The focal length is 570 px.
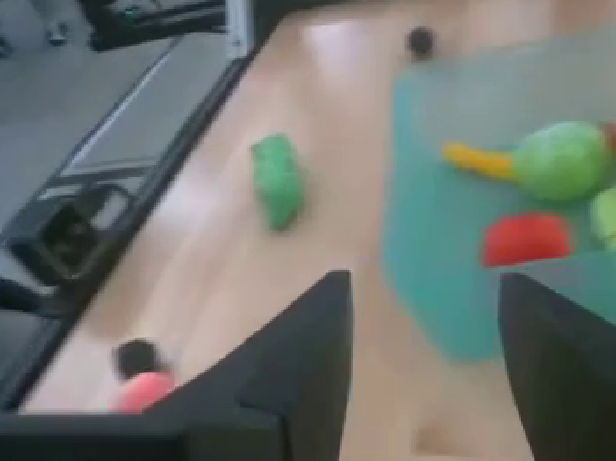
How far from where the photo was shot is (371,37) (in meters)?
0.571

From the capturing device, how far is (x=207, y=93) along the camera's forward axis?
590mm

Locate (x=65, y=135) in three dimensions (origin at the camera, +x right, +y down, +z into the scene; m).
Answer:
(-1.155, -0.462, 2.880)

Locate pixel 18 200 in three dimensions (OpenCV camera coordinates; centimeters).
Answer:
(-118.9, -12.8, 251.2)

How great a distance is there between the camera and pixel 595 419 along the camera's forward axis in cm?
7.1

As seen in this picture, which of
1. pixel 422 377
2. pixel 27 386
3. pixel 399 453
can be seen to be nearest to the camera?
pixel 399 453

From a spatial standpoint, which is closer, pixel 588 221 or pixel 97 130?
pixel 588 221

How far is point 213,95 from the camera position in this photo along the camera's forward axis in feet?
1.910

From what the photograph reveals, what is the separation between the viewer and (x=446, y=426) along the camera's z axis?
0.243 m

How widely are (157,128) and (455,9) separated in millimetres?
2228

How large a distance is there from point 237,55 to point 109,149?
2124mm

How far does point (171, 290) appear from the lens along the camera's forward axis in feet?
1.258

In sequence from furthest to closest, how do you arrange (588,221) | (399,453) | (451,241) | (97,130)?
(97,130)
(451,241)
(588,221)
(399,453)

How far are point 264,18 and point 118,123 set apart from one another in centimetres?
230.0

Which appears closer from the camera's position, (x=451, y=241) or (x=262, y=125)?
(x=451, y=241)

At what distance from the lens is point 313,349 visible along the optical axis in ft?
0.239

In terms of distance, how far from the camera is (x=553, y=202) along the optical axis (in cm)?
31.5

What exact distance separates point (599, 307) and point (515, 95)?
0.176 metres

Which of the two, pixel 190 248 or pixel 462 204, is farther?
pixel 190 248

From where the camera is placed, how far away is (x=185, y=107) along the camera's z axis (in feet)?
8.820

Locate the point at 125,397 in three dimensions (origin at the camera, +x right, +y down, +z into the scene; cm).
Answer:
(-8.6, 8.0, 28.8)

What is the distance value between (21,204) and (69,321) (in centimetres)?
232.0

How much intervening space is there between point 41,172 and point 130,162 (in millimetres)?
488
